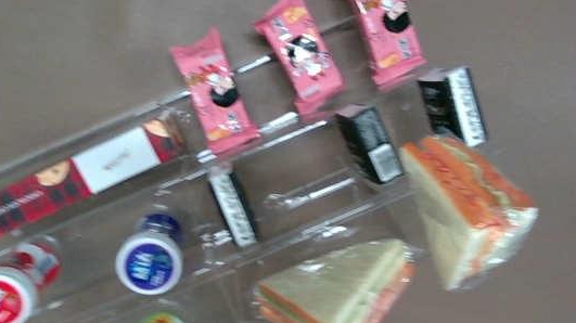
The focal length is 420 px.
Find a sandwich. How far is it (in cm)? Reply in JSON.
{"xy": [480, 217], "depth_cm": 29.7}
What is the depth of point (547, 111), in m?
0.537
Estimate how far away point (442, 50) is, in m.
0.512
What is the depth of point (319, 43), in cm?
43.7
